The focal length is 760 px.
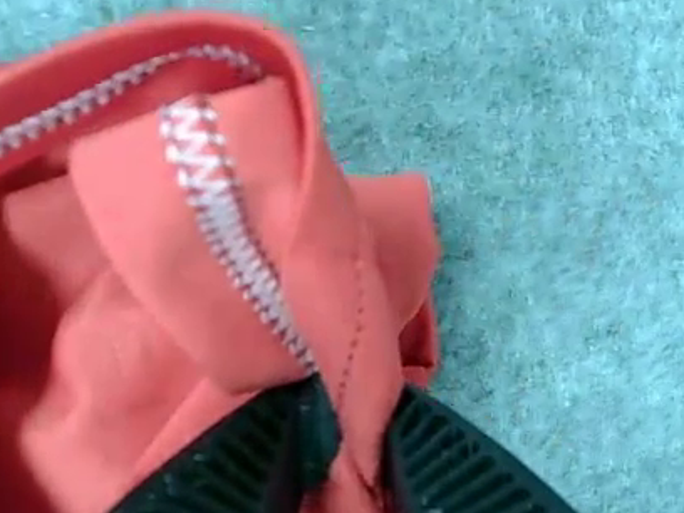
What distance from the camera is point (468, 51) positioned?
0.212 meters

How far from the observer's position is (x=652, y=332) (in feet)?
0.743

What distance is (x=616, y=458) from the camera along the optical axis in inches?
8.82

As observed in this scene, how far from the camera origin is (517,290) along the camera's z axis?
0.217 meters

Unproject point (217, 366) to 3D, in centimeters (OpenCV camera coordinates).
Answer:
(-2.0, 1.7, 12.1)

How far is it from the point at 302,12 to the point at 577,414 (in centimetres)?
13.8

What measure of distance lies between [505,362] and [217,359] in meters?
0.117

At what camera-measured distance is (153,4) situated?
19.4 cm

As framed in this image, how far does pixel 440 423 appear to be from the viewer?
0.115 meters

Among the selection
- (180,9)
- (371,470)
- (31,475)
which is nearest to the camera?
(371,470)

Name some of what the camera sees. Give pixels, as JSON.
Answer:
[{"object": "red shirt", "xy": [114, 289]}, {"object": "stitched hem", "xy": [223, 228]}]

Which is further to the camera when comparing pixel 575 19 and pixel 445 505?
pixel 575 19

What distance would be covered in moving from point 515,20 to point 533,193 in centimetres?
4.9

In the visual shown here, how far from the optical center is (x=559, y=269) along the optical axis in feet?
0.720

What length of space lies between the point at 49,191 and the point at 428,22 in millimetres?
113

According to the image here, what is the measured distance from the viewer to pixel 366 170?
0.206m

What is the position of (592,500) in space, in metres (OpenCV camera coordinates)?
(0.074, 0.072, 0.223)

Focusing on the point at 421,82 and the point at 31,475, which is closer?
the point at 31,475
